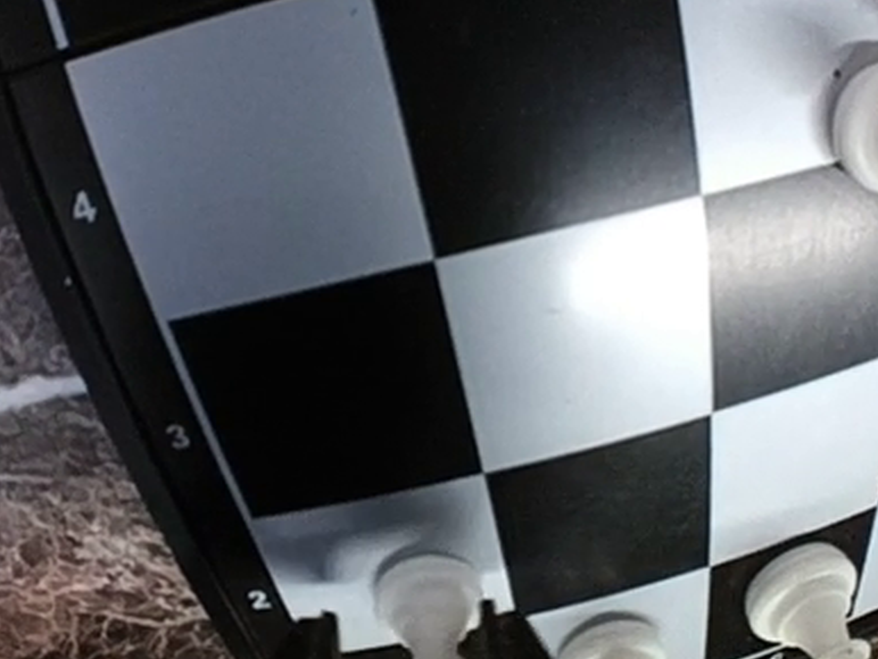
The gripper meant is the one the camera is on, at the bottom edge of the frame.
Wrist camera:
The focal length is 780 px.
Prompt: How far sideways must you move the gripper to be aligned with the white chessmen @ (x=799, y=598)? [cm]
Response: right: 6.2 centimetres

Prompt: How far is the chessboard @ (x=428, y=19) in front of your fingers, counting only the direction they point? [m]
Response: 0.016 metres

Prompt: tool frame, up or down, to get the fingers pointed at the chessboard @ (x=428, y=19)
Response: up

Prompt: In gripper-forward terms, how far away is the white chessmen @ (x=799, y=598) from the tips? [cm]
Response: 0.8 centimetres

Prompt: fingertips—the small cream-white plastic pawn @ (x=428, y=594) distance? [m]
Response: 0.008 metres

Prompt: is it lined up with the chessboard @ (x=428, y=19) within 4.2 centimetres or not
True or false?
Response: false

